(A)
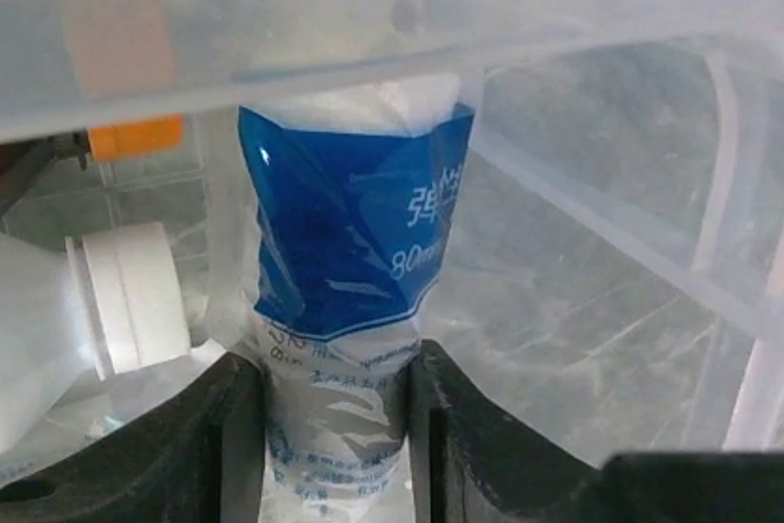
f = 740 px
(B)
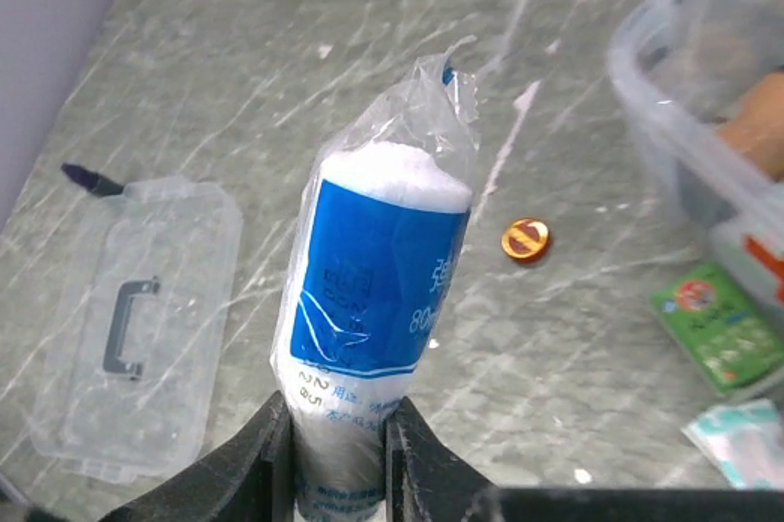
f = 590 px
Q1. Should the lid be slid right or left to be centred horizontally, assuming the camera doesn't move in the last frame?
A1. Right.

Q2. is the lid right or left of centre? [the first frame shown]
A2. Left.

